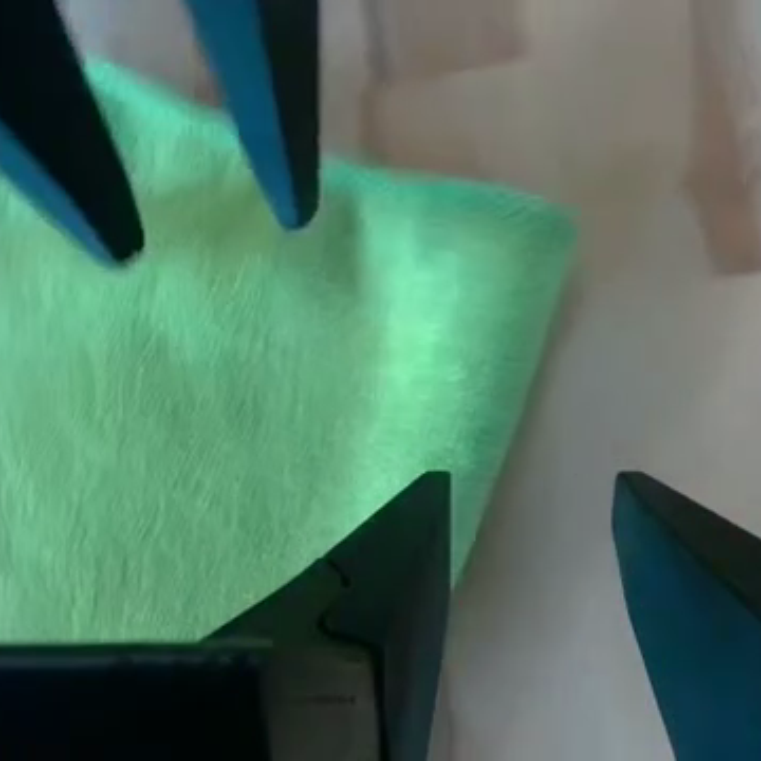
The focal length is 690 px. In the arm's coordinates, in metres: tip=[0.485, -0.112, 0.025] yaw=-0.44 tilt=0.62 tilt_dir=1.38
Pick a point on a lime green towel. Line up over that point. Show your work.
Lime green towel: at (102, 440)
Spot straight below the gripper: (558, 518)
Gap right in the image ≈ -0.107 m
Gap up in the image ≈ 0.019 m
Image right, in the arm's axes = (cos(yaw), sin(yaw)) = (cos(-0.44), sin(-0.44)) = (0.905, -0.426)
Image up, in the arm's axes = (-sin(yaw), cos(yaw)) = (0.426, 0.905)
Move = gap right × image right + gap up × image up = -0.107 × (0.905, -0.426) + 0.019 × (0.426, 0.905) = (-0.089, 0.063) m
New position = tip + move = (0.485, -0.112) + (-0.089, 0.063) = (0.396, -0.049) m
Length of the move = √((-0.089)² + 0.063²) = 0.109 m
Lined up before the move (within 0.02 m)? 0.109 ≥ 0.02, so no
